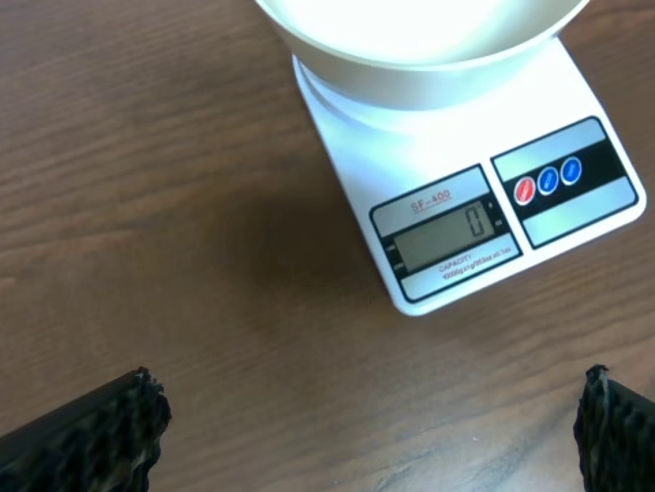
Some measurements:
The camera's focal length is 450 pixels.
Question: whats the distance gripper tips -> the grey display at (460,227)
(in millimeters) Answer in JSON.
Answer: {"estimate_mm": 156}

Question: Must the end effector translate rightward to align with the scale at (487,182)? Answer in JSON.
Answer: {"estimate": true}

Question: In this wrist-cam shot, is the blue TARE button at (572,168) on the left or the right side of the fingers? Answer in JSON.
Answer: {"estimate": "right"}

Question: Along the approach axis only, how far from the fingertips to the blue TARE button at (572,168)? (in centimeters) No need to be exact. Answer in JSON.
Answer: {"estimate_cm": 17}

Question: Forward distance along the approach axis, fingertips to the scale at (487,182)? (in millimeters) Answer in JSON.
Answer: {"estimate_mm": 161}

